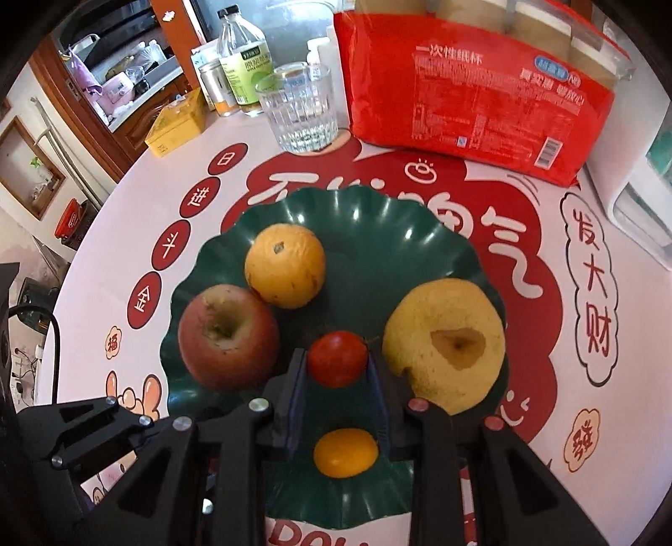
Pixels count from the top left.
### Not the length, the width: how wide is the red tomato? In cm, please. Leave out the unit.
2.7

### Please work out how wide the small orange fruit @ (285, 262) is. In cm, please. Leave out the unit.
4.9

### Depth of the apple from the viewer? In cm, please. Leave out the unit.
12.8

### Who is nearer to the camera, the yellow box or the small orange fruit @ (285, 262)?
small orange fruit

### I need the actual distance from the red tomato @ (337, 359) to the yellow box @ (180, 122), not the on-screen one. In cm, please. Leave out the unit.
43.9

